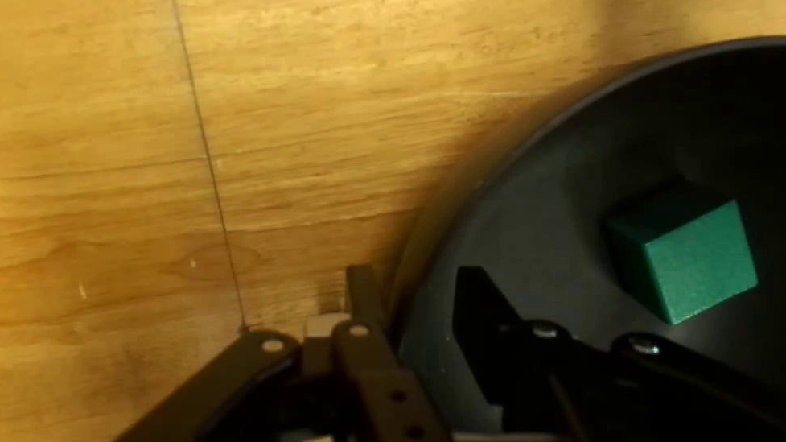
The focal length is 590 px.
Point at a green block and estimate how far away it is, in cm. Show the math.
Location: (697, 266)
Edge pixels: (654, 187), (707, 309)
Size in pixels = √((707 − 654)² + (309 − 187)²) = 133 px
True size ≈ 4.1 cm
Depth = focal length × true size ÷ size in pixels = 590 × 4.1 ÷ 133 = 18.2 cm
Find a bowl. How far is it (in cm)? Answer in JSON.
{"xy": [528, 208], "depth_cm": 18.7}
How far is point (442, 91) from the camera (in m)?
0.19
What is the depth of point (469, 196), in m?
0.14
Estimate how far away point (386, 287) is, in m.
0.20
